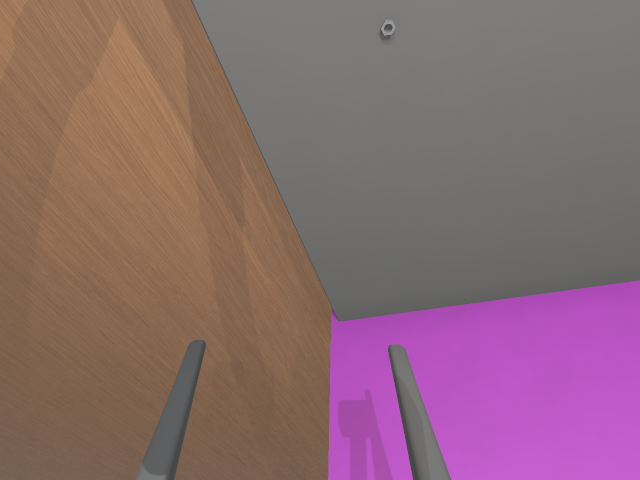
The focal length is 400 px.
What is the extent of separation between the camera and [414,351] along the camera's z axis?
0.505 metres

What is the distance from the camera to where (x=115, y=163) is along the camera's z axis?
3.707 ft

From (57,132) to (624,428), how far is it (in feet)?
4.316

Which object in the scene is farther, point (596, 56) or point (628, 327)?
point (628, 327)

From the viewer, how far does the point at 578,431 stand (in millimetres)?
397

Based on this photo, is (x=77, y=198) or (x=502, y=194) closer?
(x=502, y=194)

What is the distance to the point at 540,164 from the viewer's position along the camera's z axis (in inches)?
15.25

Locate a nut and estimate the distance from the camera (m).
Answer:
(385, 23), 0.302 m

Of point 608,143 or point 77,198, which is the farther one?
point 77,198

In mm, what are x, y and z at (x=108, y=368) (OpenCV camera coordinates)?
(-1097, 666, 1982)

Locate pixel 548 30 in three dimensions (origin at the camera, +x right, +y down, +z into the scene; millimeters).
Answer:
(171, -158, 309)

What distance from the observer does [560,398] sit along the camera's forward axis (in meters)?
0.422

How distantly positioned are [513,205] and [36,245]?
156.2 centimetres

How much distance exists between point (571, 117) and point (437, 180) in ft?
0.392

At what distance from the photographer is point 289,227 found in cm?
127.8

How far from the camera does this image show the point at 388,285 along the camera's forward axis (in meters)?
0.514

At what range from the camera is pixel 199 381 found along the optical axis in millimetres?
2029

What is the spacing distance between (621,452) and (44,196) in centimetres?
147.6
